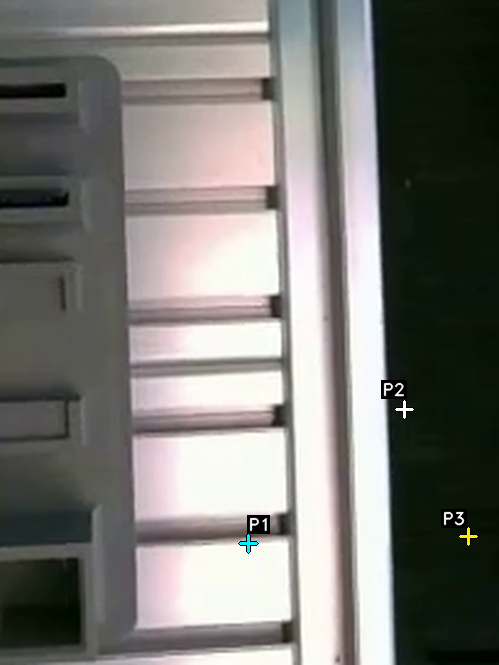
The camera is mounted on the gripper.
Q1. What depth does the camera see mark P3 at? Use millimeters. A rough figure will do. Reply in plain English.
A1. Approximately 1237 mm.

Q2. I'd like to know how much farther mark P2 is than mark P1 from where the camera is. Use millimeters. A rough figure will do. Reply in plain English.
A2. Mark P2 sits 851 mm further back.

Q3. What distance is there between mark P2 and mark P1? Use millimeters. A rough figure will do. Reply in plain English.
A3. It comes to 872 mm.

